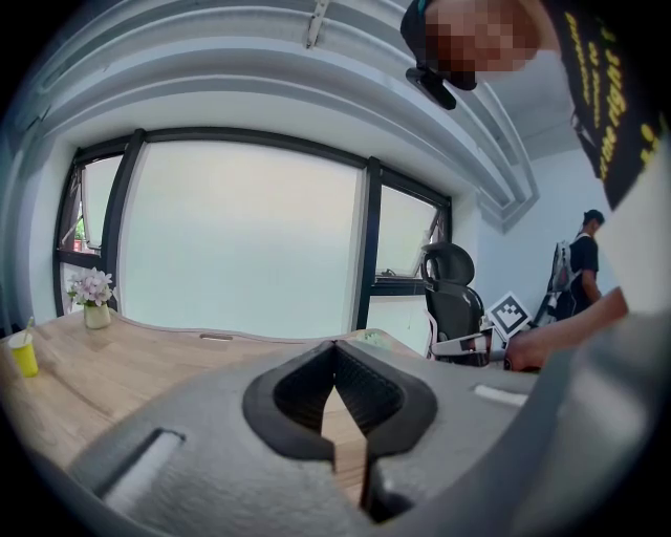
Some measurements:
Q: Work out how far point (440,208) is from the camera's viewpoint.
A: 52.1 inches
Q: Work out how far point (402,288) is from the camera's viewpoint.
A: 44.5 inches
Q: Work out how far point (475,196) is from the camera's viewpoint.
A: 41.6 inches
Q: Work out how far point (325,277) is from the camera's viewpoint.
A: 39.4 inches
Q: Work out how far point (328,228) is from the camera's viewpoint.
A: 39.2 inches
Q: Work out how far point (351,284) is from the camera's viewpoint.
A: 41.0 inches
